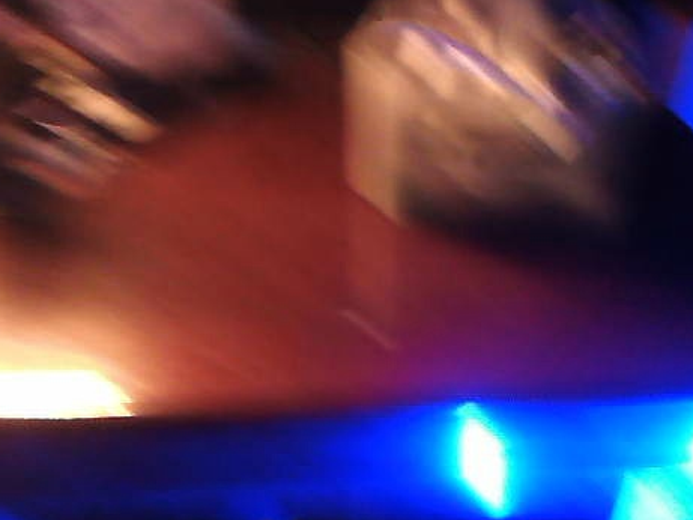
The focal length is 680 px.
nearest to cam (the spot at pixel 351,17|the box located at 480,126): the box located at 480,126
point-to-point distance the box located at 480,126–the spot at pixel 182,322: 19.5 centimeters
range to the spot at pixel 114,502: 30.4 centimeters
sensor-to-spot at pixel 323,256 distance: 38.5 centimeters
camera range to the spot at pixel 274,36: 72.7 centimeters
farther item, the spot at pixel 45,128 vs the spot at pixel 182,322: the spot at pixel 45,128
